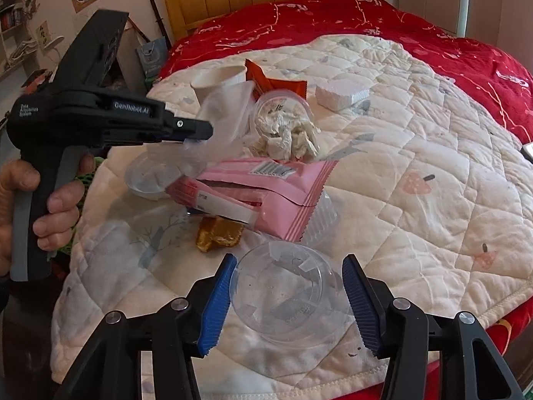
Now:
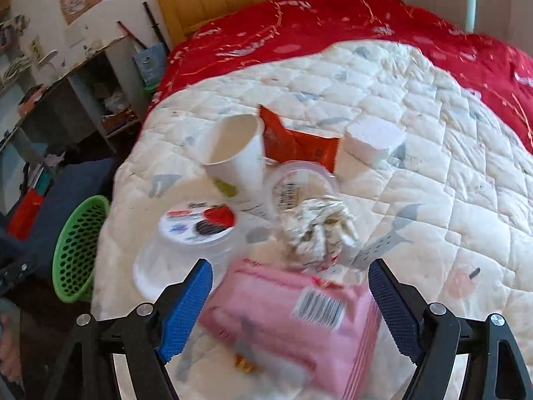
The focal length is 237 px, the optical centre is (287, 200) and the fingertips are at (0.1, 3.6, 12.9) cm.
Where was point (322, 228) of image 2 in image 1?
[290, 133]
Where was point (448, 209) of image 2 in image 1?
[405, 139]
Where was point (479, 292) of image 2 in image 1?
[437, 196]
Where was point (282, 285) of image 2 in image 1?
[247, 159]
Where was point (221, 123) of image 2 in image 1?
[214, 71]
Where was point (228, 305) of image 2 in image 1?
[199, 177]
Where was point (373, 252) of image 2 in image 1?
[330, 158]
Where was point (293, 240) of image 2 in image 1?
[266, 134]
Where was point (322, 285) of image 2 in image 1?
[281, 162]
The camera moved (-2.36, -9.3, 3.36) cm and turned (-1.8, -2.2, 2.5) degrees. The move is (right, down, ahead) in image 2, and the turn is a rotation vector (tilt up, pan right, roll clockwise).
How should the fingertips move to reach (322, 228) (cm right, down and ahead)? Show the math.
Match in image 1: (290, 133)
Lens distortion: small
Corrected for the turn = (290, 133) rotated by (1.8, 2.2, -2.5) degrees = (296, 125)
Parallax in y = 125 - 228 = -103 px
Pixels from centre = 125 - 200 = -75 px
Depth = (focal length * move down - pixels from centre * move ahead) / parallax = (237 * (-9.3) - (-75) * 3.36) / (-103) = (-2204.1 - (-252)) / (-103) = -1952.1 / (-103) = 19.0 cm
Right of the camera = (x - centre x) * depth / focal length = (322 - 287) * 19.0 / 237 = 2.8 cm
Down from the camera = (y - centre y) * depth / focal length = (228 - 200) * 19.0 / 237 = 2.2 cm
From the fingertips = (right, down, depth) - fingertips = (2.8, 2.2, 19.0) - (0.1, 3.6, 12.9) = (2.7, -1.4, 6.1) cm
Between the fingers? no
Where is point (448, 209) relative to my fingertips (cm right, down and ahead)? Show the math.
Match in image 1: (405, 139)
Lens distortion: too large to triangulate
Depth by eye: about 20.1 cm
Right of the camera: about 16.4 cm
Down from the camera: about 1.0 cm
From the fingertips = (right, down, depth) - fingertips = (16.4, 1.0, 20.1) - (0.1, 3.6, 12.9) = (16.3, -2.6, 7.2) cm
Between the fingers? no
